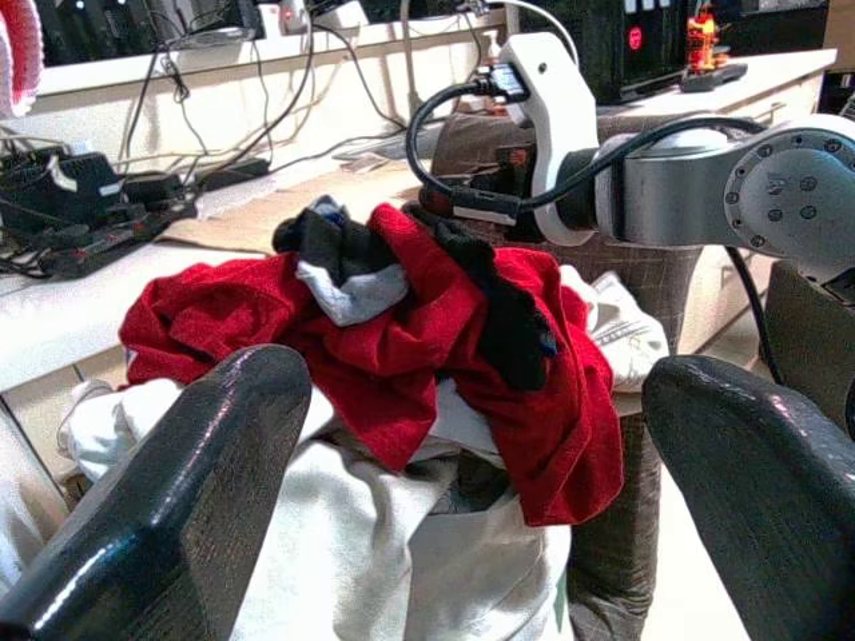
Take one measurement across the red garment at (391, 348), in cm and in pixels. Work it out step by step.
Real span ~ 13.0 cm
Endpoints: (360, 437), (431, 239)
Apparent span = sqrt((431 - 360)**2 + (437 - 239)**2) = 210 px
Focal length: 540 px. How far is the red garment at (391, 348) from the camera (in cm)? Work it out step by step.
Distance = focal length * real span / apparent span = 540 * 13.0 / 210 = 33.4 cm
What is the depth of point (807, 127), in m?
0.220
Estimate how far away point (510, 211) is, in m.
0.288
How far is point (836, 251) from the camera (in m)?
0.225
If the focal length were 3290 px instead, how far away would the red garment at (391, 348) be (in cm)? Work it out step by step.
Distance = focal length * real span / apparent span = 3290 * 13.0 / 210 = 203.7 cm
